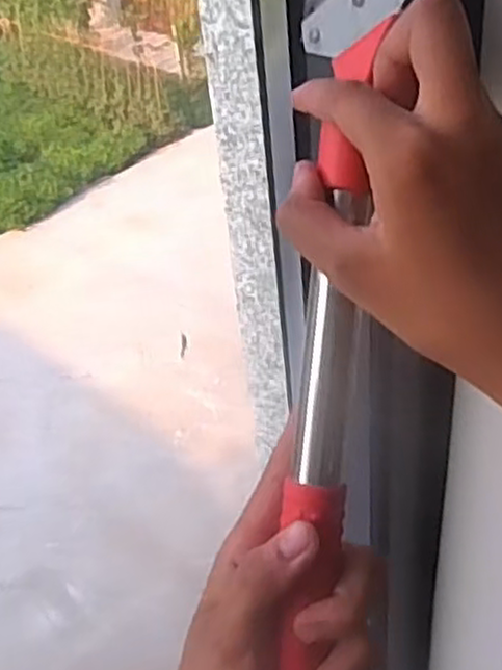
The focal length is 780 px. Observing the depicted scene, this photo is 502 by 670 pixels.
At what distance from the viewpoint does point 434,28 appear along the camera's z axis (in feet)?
0.83

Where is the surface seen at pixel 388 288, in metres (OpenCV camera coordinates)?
(0.048, -0.016, 0.271)

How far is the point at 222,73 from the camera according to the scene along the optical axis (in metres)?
0.48

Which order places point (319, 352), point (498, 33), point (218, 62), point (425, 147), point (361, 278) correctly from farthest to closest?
point (218, 62)
point (498, 33)
point (319, 352)
point (361, 278)
point (425, 147)

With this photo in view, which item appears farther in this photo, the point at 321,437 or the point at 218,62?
the point at 218,62

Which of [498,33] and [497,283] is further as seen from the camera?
[498,33]

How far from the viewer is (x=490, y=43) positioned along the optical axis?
0.35 meters

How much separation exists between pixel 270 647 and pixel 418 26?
0.23m

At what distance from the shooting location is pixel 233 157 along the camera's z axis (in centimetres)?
51.3

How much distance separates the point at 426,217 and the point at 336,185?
2.26 inches

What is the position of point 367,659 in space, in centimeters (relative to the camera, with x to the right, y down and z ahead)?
(4.5, 12.4, 30.6)

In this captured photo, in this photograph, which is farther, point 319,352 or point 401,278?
point 319,352

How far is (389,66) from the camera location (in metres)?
0.28

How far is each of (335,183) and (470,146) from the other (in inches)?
2.57

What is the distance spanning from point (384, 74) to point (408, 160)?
0.169 ft

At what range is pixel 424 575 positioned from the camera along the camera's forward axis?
0.61 meters

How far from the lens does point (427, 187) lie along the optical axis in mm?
249

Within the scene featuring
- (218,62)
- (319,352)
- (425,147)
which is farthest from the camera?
(218,62)

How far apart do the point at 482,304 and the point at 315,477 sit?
0.10m

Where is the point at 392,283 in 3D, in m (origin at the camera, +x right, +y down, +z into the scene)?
(0.049, -0.018, 0.269)

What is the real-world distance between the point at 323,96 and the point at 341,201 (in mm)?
41

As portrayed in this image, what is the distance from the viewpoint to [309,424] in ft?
1.02

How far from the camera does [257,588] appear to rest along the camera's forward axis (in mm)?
297
